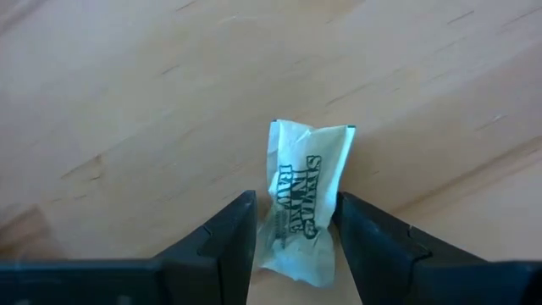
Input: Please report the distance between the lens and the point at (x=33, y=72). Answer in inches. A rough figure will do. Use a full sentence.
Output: The distance from the camera to the point at (x=33, y=72) is 4 in.
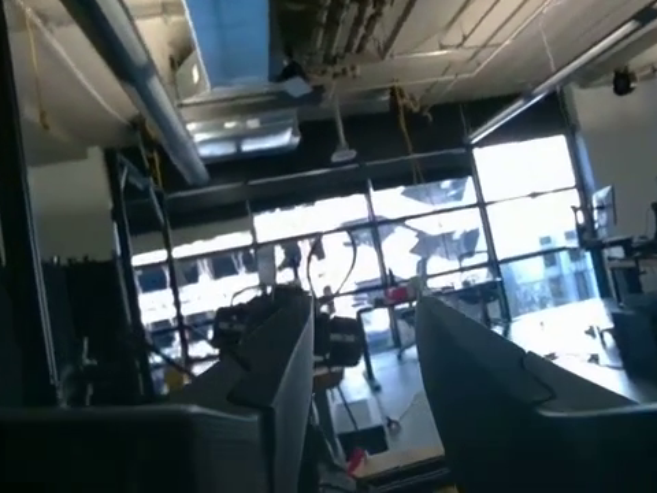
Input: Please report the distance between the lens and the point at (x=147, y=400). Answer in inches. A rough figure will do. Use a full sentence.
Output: The distance from the camera to the point at (x=147, y=400) is 74 in.
